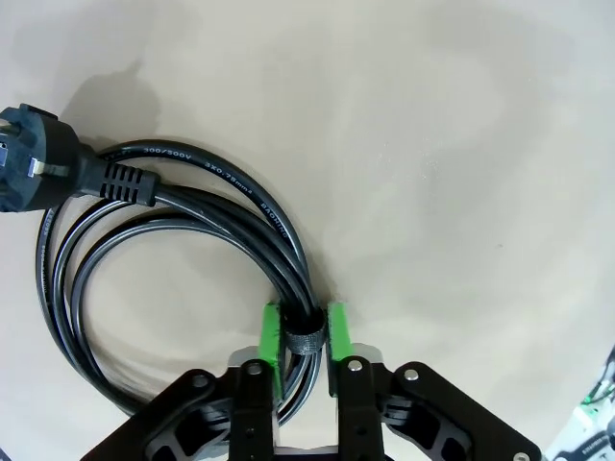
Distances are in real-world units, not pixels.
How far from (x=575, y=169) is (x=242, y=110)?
0.17 m

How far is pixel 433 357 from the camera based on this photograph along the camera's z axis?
0.18 m

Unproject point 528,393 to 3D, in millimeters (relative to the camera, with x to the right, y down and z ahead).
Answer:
(179, 125, 218)

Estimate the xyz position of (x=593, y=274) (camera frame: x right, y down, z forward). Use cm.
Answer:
(19.5, 2.5, 17.8)

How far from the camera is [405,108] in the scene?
0.414 feet

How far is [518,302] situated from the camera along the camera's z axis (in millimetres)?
174

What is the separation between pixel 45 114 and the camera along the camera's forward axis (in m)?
0.09

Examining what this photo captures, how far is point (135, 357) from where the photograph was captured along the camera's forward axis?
0.16 metres

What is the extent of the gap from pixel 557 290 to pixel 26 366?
13.27 inches

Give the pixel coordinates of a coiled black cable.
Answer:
[173, 206]

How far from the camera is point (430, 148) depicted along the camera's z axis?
13.4 centimetres

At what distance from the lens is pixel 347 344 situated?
119 mm

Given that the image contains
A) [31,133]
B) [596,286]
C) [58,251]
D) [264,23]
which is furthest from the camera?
[596,286]

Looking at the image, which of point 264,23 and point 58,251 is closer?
point 264,23

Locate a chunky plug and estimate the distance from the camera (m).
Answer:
(43, 163), 0.084 m

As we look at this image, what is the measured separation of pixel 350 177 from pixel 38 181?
11.2 cm

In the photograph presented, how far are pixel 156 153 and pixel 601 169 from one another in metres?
0.23

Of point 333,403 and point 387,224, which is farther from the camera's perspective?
point 333,403

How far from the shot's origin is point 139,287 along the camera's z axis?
0.472 feet
